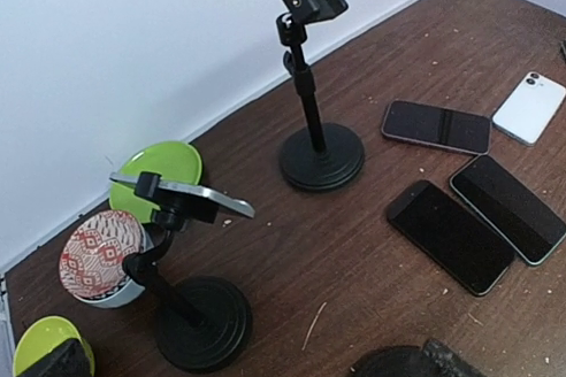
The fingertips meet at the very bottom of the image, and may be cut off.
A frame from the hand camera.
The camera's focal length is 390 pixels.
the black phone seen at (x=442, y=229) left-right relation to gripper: right
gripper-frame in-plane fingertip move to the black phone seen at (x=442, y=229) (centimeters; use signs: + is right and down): [20.8, 13.2]
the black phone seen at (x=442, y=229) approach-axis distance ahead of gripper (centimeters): 26.0
